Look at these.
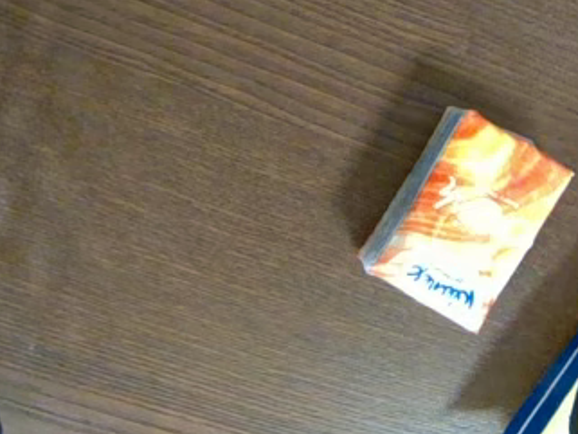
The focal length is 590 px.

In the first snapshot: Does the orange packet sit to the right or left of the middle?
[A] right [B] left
[A]

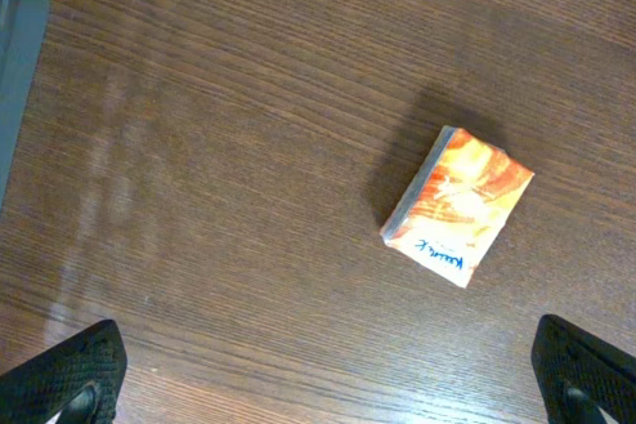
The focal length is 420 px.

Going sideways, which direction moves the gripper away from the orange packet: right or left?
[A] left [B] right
[A]

